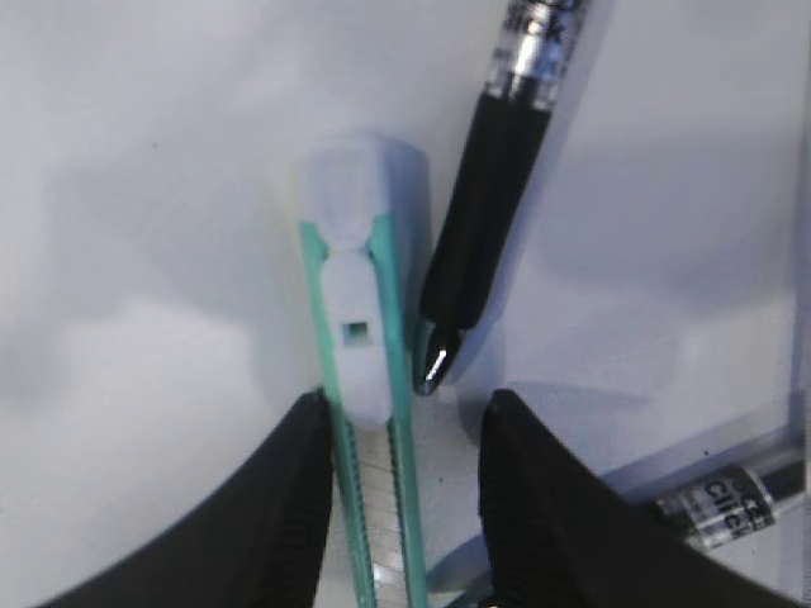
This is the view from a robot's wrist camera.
1. In a copy of this image mirrored top-to-bottom, is the knife at <363, 418> to the left or right of the black pen at <489, 217>?
A: left B: right
A
2. If a waterline drawn on the image rose steadily from its bottom edge, which of the black pen at <489, 217> or the knife at <363, 418> would it reach last?
A: the black pen B: the knife
A
3. Which side of the black pen at <489, 217>, right or left in the camera view, faces away from the knife at <363, 418>?
A: left B: right
B
4. Sweeping your gaze down the frame from its upper edge, which would you notice first, the black pen at <489, 217> or the knife at <363, 418>?
A: the black pen B: the knife
A
